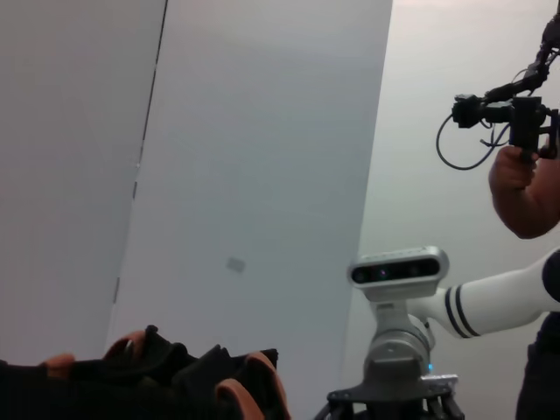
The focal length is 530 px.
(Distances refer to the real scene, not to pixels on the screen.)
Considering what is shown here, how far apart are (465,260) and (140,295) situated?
195.8 centimetres

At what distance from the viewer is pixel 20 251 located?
665mm

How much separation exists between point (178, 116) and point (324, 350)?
1.566 feet

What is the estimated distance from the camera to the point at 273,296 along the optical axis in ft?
2.94

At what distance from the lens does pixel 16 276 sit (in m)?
0.66

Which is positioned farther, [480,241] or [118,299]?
[480,241]

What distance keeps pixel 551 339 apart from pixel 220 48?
3.091 ft

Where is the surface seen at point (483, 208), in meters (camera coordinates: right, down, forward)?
(0.980, -0.018, 2.516)

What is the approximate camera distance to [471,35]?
244.2 centimetres

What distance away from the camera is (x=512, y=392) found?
251.7cm

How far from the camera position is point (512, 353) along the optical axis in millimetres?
2515

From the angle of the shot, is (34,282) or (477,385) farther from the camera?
(477,385)

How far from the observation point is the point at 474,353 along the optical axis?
2.54 m

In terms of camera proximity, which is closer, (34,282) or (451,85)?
(34,282)

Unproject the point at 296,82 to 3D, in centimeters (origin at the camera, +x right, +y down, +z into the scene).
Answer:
(3.8, -22.7, 93.3)

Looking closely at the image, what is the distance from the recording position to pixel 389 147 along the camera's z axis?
2.54 m

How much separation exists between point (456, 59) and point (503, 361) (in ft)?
4.67

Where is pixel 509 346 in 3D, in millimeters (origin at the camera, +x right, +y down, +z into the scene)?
(1099, 625, 2516)

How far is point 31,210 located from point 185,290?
1.033 feet

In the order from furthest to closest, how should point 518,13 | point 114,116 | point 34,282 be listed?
1. point 518,13
2. point 114,116
3. point 34,282

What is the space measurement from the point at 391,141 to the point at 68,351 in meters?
2.01

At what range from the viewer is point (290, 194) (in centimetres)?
91.4

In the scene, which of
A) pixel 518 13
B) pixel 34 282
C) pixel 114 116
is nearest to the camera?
pixel 34 282
